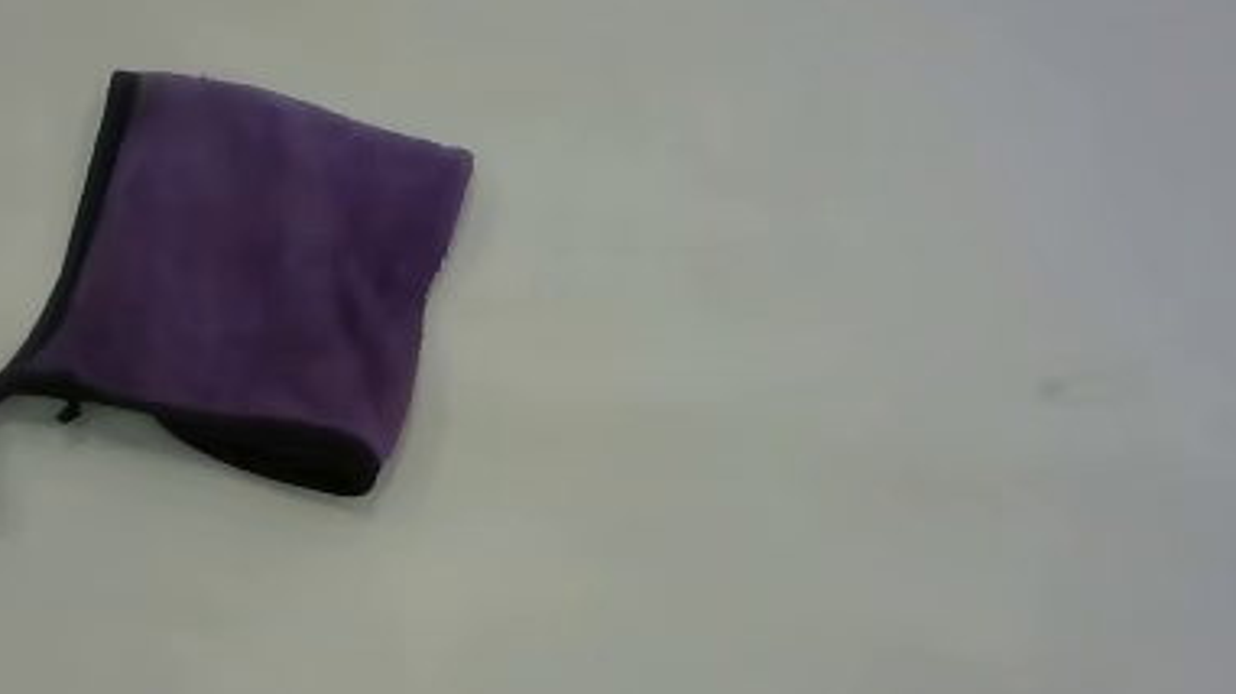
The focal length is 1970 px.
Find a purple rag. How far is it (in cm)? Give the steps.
Position in the image: (257, 251)
Opposite edges: (57, 287), (412, 380)
Span in pixels = √((412 - 57)² + (380 - 287)²) = 367 px
Physical span ≈ 10.6 cm
Depth = focal length × physical span / span in pixels = 1970 × 10.6 / 367 = 56.9 cm
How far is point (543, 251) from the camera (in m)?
0.588
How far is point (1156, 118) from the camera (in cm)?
62.3
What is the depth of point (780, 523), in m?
0.543
